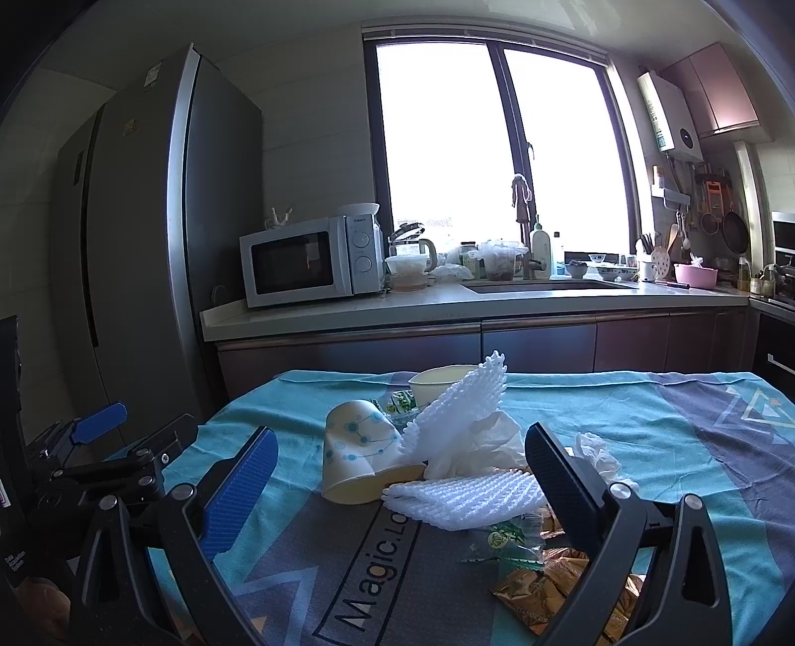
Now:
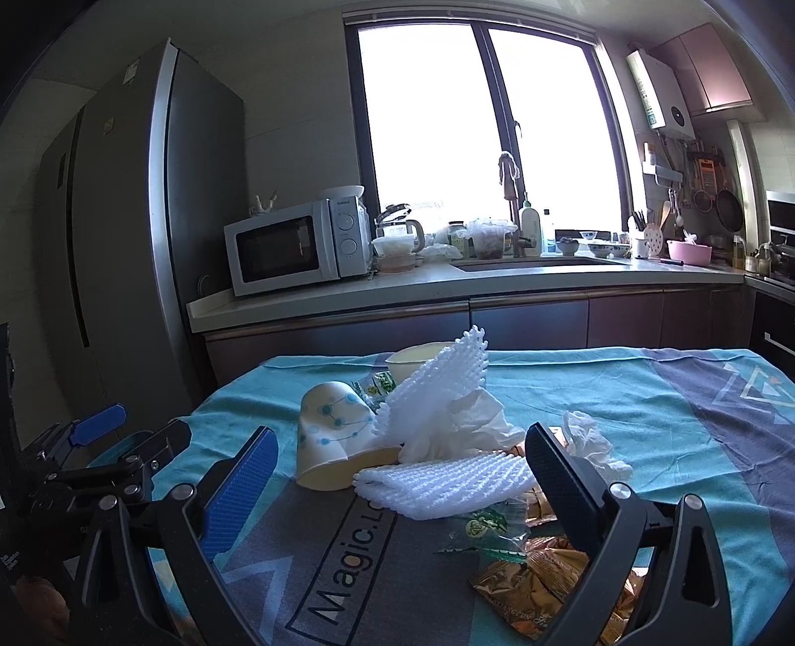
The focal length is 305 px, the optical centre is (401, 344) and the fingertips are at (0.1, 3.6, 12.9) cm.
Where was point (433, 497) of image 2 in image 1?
[465, 509]
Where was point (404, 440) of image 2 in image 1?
[428, 458]
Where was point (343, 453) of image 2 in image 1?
[369, 469]
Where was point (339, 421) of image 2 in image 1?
[365, 438]
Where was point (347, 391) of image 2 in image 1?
[372, 409]
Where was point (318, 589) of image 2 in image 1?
[345, 598]
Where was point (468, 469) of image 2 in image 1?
[492, 485]
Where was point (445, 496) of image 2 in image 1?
[476, 509]
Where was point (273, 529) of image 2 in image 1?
[297, 540]
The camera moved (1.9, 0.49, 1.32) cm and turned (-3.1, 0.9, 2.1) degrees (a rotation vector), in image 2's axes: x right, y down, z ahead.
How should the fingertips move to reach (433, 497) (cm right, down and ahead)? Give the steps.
Match in image 1: (465, 509)
Lens distortion: too large to triangulate
Estimated depth ≈ 12.8 cm
Right of the camera ≈ 1.5 cm
Down from the camera ≈ 7.1 cm
Offset = (right, down, depth) - fingertips = (1.5, 7.1, 12.8) - (0.1, 3.6, 12.9) = (1.4, 3.5, -0.1) cm
Is that point where the fingertips would close? no
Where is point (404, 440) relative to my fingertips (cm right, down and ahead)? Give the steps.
Match in image 1: (428, 458)
Lens distortion: too large to triangulate
Estimated depth ≈ 21.3 cm
Right of the camera ≈ 0.2 cm
Down from the camera ≈ 7.0 cm
Offset = (right, down, depth) - fingertips = (0.2, 7.0, 21.3) - (0.1, 3.6, 12.9) = (0.1, 3.4, 8.4) cm
Is that point where the fingertips would close? no
